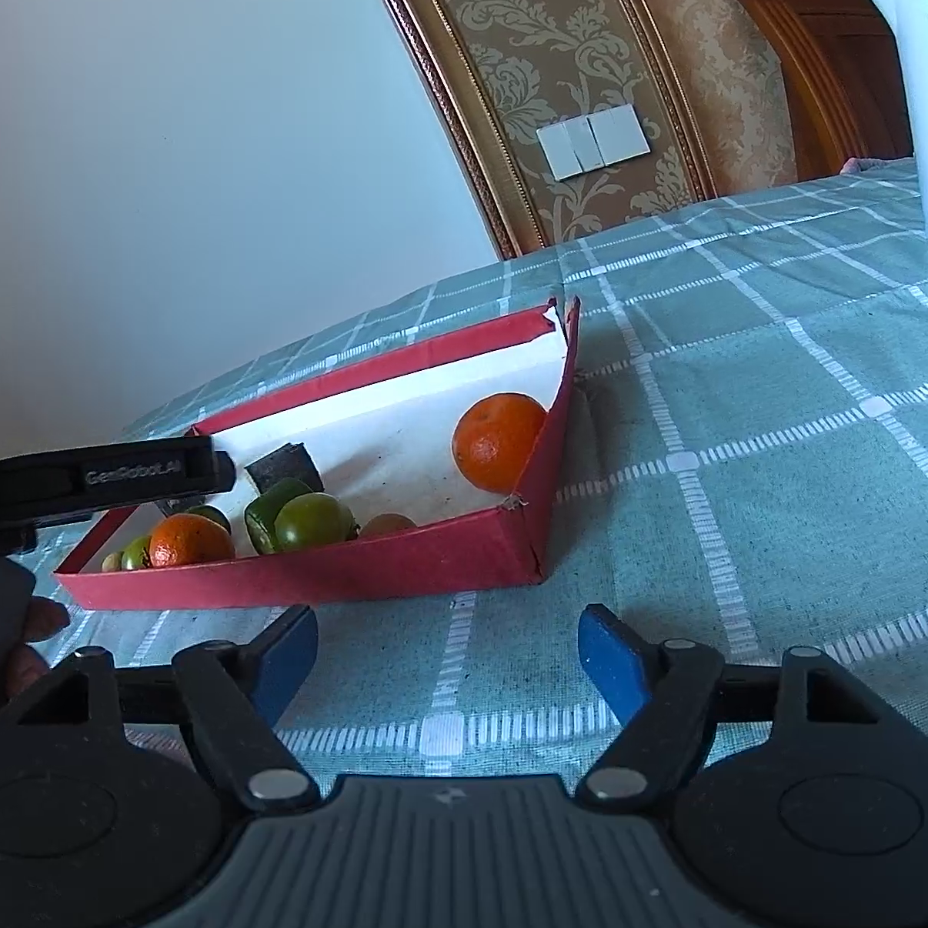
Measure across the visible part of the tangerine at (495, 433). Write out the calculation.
Actual size ≈ 4.2 cm
Edge pixels: (474, 485), (513, 393)
Size in pixels = √((513 − 474)² + (485 − 393)²) = 100 px
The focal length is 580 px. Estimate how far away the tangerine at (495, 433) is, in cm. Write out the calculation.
Depth = focal length × actual size ÷ size in pixels = 580 × 4.2 ÷ 100 = 24.4 cm
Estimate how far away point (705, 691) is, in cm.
7.6
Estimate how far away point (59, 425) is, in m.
0.96
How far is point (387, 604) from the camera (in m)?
0.22
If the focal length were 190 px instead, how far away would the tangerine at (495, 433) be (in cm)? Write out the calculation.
Depth = focal length × actual size ÷ size in pixels = 190 × 4.2 ÷ 100 = 8.0 cm
